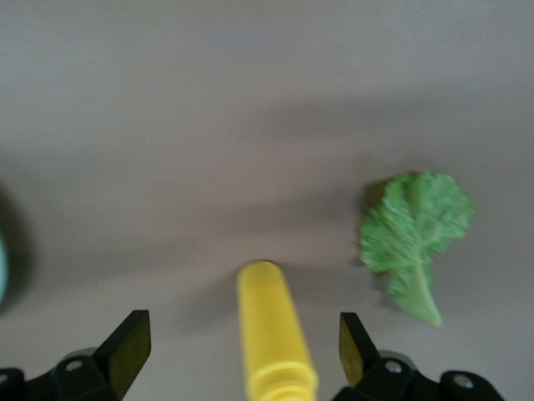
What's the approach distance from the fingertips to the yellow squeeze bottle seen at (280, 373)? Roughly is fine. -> 39 mm
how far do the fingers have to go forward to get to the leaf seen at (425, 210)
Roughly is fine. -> 157 mm
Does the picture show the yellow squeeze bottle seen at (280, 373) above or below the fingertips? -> Below
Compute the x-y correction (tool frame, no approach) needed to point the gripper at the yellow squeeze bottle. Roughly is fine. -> Right: 19 mm / down: 57 mm
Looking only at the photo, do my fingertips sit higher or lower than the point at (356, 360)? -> Higher
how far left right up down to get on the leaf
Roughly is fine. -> Right: 167 mm / up: 33 mm
